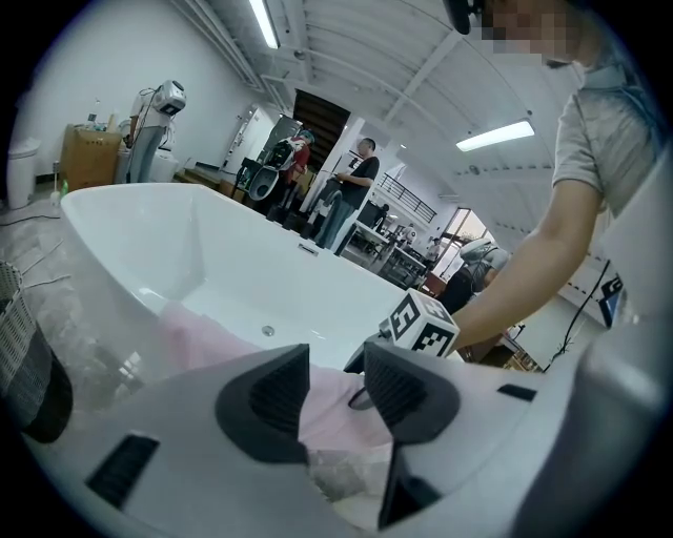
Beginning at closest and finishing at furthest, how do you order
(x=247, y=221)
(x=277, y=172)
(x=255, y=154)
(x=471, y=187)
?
(x=247, y=221)
(x=277, y=172)
(x=471, y=187)
(x=255, y=154)

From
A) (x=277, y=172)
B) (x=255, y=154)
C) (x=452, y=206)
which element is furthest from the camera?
(x=452, y=206)

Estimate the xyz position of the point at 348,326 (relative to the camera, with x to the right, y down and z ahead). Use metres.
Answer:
(0.066, 0.366, 0.970)

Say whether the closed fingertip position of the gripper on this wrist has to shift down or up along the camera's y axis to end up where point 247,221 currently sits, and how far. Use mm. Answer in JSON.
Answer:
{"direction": "up", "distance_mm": 295}

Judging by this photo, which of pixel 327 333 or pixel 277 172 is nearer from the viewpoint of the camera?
pixel 327 333

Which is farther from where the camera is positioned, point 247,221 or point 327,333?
point 327,333

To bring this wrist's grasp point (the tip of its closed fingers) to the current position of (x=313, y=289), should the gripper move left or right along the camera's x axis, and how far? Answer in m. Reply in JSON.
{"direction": "left", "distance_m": 0.144}

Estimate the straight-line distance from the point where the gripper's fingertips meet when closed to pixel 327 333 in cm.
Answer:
93.4

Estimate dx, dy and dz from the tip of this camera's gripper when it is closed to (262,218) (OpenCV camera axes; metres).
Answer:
(-0.392, -0.310, 0.628)

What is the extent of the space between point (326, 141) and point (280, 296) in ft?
14.192

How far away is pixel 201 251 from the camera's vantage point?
27.80 inches

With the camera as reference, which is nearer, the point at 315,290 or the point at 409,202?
the point at 315,290

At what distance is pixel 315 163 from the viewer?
396.0 cm

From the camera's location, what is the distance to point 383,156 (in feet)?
8.781

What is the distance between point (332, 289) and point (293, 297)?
0.742 ft

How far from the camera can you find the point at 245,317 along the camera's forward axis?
0.746 m

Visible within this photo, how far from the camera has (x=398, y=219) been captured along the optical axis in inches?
308.95

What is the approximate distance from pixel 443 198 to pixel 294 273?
9150mm

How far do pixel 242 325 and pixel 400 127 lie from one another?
390.9 centimetres

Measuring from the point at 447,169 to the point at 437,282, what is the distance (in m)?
2.648

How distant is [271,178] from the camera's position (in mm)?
1843

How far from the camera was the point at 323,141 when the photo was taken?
3479mm

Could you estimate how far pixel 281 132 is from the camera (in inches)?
100.07

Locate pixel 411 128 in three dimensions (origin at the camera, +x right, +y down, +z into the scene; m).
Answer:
(1.408, -2.694, 2.293)

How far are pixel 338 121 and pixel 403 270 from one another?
3.918 meters

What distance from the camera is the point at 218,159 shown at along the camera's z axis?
10.228 ft

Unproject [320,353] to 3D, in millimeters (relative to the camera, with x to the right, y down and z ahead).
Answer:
(-103, 487, 840)
